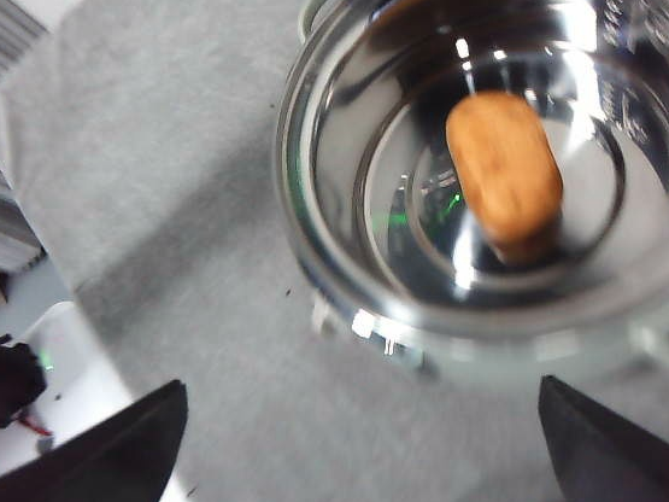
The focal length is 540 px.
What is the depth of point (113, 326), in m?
0.474
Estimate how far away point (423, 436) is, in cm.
35.7
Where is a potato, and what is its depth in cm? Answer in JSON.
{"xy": [504, 170], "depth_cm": 29.1}
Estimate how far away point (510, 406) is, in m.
0.344
